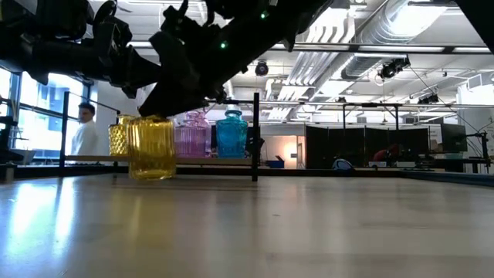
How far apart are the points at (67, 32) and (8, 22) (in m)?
0.071
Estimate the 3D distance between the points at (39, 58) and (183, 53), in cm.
30.7
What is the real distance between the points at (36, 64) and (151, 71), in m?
0.172
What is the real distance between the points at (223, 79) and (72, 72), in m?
0.274
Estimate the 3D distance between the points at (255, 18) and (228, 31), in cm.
3.5
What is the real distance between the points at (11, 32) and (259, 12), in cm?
37.3
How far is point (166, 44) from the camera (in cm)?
24.3
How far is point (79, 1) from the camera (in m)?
0.422
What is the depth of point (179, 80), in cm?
24.5
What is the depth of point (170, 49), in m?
0.243
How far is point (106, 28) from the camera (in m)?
0.352
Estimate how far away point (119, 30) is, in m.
0.375
